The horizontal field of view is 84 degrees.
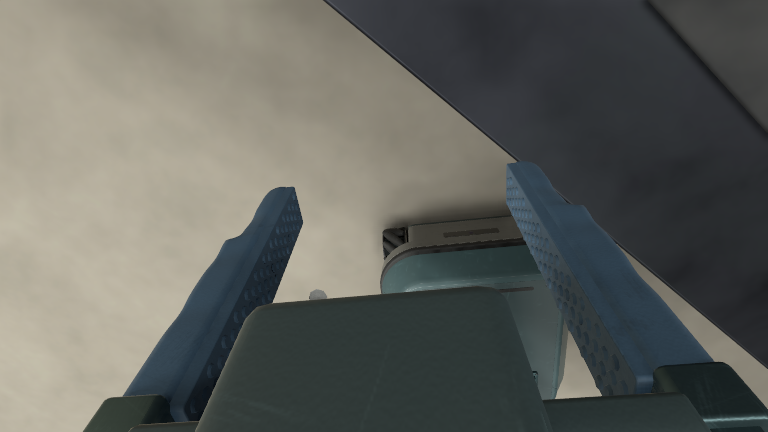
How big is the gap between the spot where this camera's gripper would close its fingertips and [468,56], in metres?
0.069

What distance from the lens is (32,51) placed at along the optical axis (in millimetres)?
1026

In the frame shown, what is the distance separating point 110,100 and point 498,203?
3.414 feet

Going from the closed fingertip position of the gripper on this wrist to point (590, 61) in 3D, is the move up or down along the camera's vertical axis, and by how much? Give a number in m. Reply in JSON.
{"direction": "up", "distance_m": 0.058}

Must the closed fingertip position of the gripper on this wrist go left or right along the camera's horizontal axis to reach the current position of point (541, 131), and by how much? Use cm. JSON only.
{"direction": "right", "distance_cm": 6.6}

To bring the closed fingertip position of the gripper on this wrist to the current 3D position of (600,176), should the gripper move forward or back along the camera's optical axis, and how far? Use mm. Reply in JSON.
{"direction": "forward", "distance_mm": 41}

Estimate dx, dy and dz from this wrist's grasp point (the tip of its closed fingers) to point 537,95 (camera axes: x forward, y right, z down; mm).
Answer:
(23, 62, -45)

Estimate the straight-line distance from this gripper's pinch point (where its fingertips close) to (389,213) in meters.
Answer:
1.042

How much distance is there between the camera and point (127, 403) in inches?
3.09

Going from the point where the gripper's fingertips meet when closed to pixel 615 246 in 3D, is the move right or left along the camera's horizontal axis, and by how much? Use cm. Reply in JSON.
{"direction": "right", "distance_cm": 5.1}

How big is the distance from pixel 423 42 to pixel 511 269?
886 millimetres

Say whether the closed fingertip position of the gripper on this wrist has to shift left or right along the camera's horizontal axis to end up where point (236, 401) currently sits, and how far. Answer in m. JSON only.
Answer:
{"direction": "left", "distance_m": 0.020}

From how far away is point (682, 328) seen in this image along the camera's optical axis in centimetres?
8.1

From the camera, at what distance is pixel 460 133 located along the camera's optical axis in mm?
1094

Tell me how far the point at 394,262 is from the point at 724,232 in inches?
34.15

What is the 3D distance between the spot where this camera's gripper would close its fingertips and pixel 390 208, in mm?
1035

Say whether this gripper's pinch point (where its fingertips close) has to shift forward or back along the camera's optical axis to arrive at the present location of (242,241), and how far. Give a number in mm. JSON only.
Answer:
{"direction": "back", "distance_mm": 37}

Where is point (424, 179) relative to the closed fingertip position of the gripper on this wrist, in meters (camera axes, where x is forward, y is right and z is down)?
(0.989, 0.103, -0.090)

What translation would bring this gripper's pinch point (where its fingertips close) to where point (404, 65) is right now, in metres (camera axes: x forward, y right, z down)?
(0.018, 0.002, -0.057)

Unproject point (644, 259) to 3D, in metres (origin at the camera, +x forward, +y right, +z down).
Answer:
(0.231, 0.140, 0.023)
